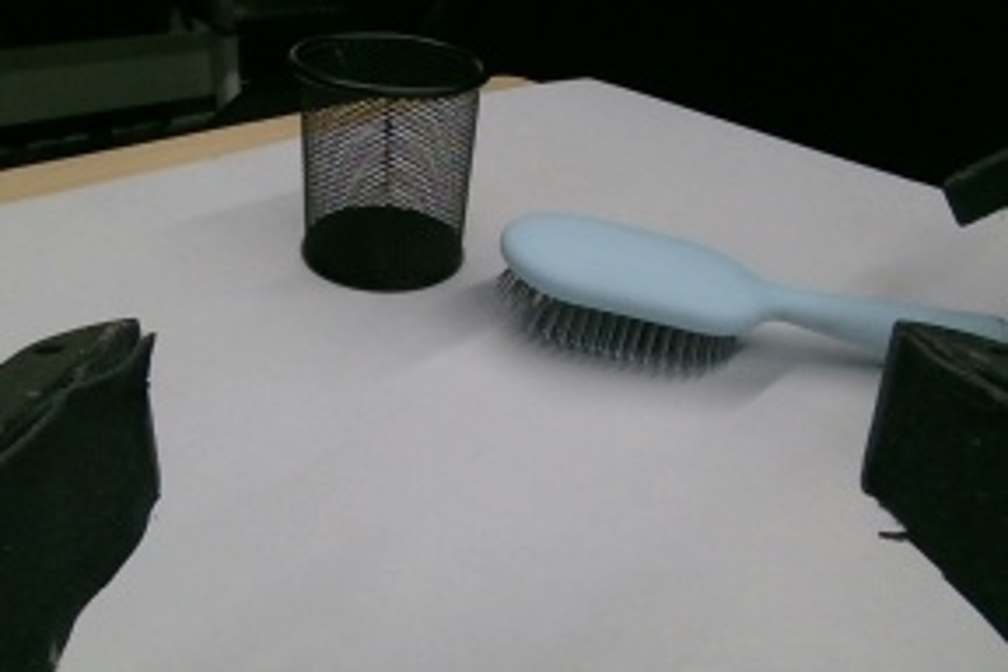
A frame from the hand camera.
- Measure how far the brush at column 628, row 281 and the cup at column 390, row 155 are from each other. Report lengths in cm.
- Roughly 11.4 centimeters in a straight line.
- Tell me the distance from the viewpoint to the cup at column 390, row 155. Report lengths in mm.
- The camera is 325 millimeters from the cup at column 390, row 155.
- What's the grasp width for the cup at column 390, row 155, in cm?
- I'd say 7.6 centimeters.
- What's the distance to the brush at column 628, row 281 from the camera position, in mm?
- It's 319 millimeters away.
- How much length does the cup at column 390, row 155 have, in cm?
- Around 12.5 centimeters long.
